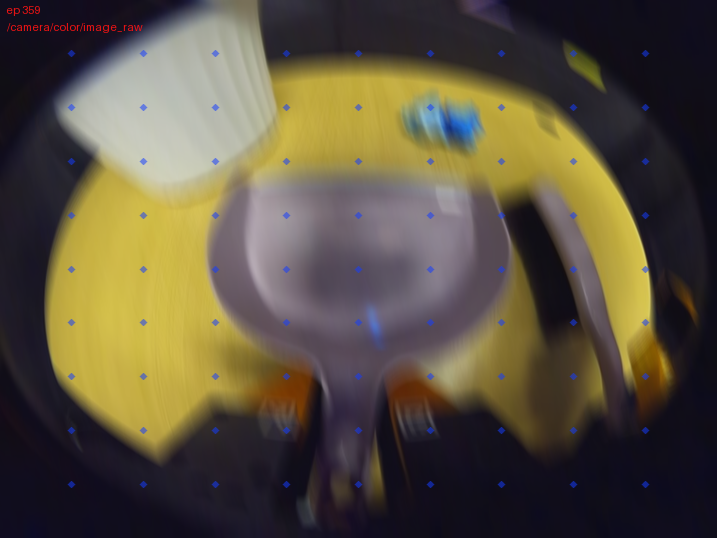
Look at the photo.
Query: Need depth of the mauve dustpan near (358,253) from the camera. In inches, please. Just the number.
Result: 6.9
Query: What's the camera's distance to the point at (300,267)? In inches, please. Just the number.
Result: 6.7
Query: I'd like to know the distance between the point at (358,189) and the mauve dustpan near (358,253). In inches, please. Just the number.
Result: 2.2
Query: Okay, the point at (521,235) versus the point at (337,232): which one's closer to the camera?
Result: point at (337,232)
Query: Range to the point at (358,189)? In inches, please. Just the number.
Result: 6.8
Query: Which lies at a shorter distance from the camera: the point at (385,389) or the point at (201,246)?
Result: point at (385,389)
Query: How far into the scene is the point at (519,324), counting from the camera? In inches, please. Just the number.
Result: 7.1
